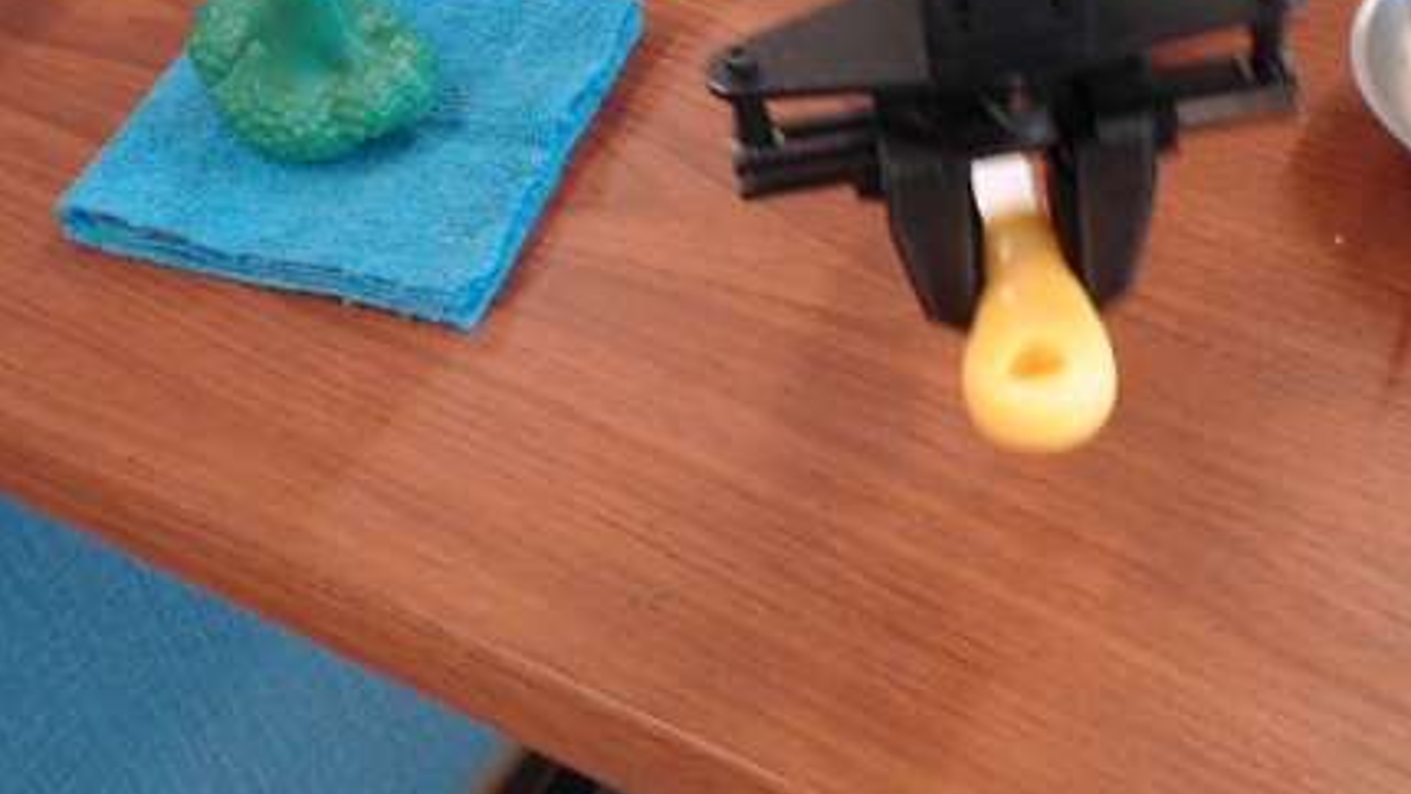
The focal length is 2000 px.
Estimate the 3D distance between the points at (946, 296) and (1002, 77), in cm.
5.4
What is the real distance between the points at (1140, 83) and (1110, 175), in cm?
1.7
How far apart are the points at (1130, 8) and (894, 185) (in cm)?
5.1
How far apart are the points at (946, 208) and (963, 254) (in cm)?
1.3
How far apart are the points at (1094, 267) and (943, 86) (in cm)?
5.4
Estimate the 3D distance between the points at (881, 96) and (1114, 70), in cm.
4.1
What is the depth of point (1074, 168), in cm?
37.0
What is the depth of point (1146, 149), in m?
0.345
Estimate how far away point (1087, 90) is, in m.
0.353
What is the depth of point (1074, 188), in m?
0.376
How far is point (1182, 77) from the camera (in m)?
0.354
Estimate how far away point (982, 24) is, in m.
0.324
